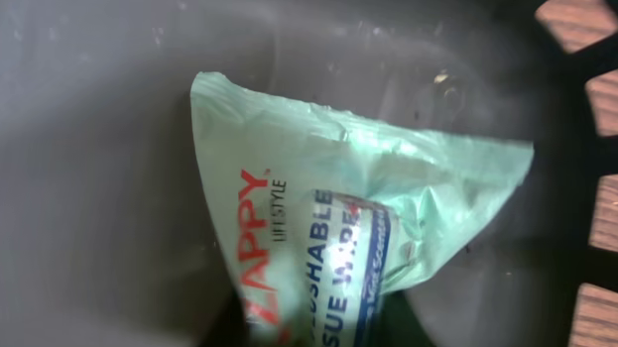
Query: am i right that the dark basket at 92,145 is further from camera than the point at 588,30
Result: No.
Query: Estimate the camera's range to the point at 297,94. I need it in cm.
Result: 11.7 cm.
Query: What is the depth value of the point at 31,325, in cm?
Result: 10.1 cm.
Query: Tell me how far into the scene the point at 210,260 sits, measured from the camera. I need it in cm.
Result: 11.3 cm.
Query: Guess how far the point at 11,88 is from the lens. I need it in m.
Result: 0.105 m.
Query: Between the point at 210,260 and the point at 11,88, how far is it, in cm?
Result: 8.6 cm.
